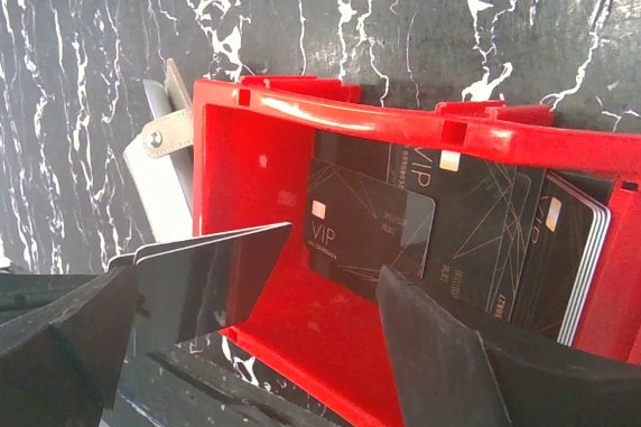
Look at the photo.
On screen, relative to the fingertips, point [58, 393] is lower.
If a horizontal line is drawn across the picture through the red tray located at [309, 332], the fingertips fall above it.
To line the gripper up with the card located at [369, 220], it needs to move 5.6 centimeters right.
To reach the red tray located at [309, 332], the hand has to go right.
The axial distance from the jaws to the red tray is 2.2 centimeters.
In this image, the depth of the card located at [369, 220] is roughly 24.4 centimeters.
